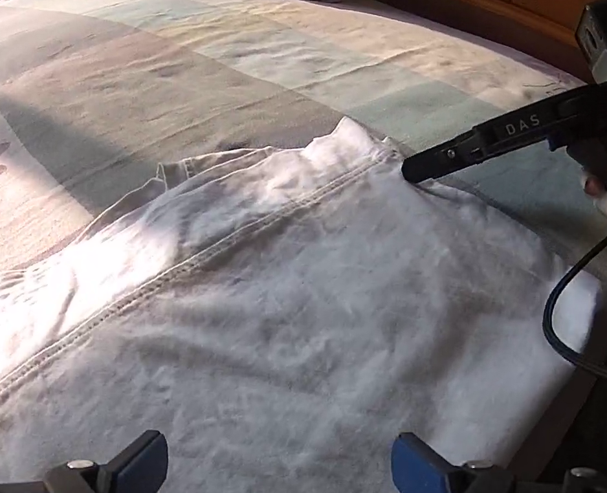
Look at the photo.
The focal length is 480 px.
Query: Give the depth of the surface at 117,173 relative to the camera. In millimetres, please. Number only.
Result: 334
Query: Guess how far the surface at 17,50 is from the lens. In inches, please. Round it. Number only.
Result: 23
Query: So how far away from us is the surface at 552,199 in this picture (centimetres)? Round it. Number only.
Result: 35
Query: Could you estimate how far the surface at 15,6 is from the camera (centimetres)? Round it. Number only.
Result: 93
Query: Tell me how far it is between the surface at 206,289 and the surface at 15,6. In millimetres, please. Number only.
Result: 1138
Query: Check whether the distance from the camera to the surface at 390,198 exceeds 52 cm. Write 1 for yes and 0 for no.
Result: 0
